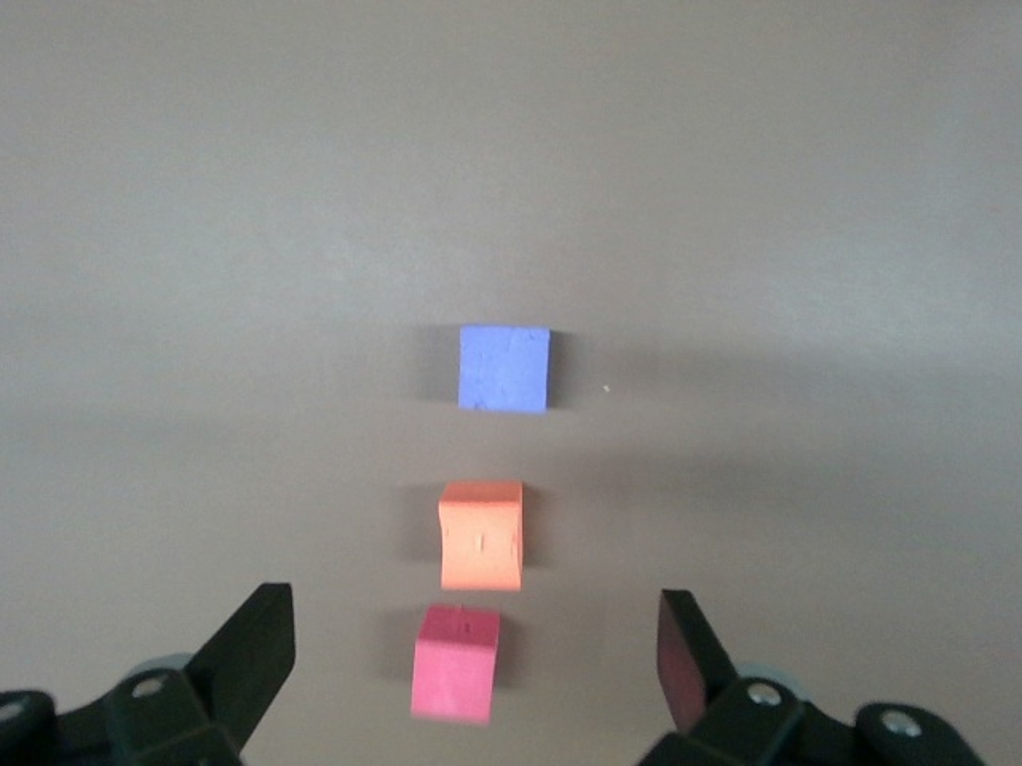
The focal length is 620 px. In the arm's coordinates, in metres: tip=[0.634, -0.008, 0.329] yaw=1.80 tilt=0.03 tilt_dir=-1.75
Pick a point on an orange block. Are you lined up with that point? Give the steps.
Orange block: pixel (481, 511)
Where the gripper would land: (515, 435)
Error right in the image ≈ -0.024 m
Error up in the image ≈ -0.048 m
Image right, in the arm's axes = (cos(yaw), sin(yaw)) = (cos(1.80), sin(1.80)) = (-0.227, 0.974)
Image up, in the arm's axes = (-sin(yaw), cos(yaw)) = (-0.974, -0.227)
Move = error right × image right + error up × image up = -0.024 × (-0.227, 0.974) + (-0.048) × (-0.974, -0.227) = (0.052, -0.012) m
Target = tip + move = (0.634, -0.008) + (0.052, -0.012) = (0.686, -0.020) m
Distance to move = √(0.052² + (-0.012)²) = 0.053 m
Lined up (within 0.02 m)? 0.053 ≥ 0.02, so no
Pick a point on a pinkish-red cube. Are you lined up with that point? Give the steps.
Pinkish-red cube: pixel (455, 645)
Where the gripper would land: (515, 435)
Error right in the image ≈ -0.046 m
Error up in the image ≈ -0.150 m
Image right, in the arm's axes = (cos(yaw), sin(yaw)) = (cos(1.80), sin(1.80)) = (-0.227, 0.974)
Image up, in the arm's axes = (-sin(yaw), cos(yaw)) = (-0.974, -0.227)
Move = error right × image right + error up × image up = -0.046 × (-0.227, 0.974) + (-0.150) × (-0.974, -0.227) = (0.157, -0.011) m
Target = tip + move = (0.634, -0.008) + (0.157, -0.011) = (0.791, -0.019) m
Distance to move = √(0.157² + (-0.011)²) = 0.157 m
Lined up (within 0.02 m)? 0.157 ≥ 0.02, so no
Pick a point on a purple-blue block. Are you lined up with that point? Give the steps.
Purple-blue block: pixel (505, 359)
Where the gripper would land: (515, 435)
Error right in the image ≈ -0.004 m
Error up in the image ≈ 0.063 m
Image right, in the arm's axes = (cos(yaw), sin(yaw)) = (cos(1.80), sin(1.80)) = (-0.227, 0.974)
Image up, in the arm's axes = (-sin(yaw), cos(yaw)) = (-0.974, -0.227)
Move = error right × image right + error up × image up = -0.004 × (-0.227, 0.974) + 0.063 × (-0.974, -0.227) = (-0.060, -0.018) m
Target = tip + move = (0.634, -0.008) + (-0.060, -0.018) = (0.574, -0.026) m
Distance to move = √((-0.060)² + (-0.018)²) = 0.063 m
Lined up (within 0.02 m)? 0.063 ≥ 0.02, so no
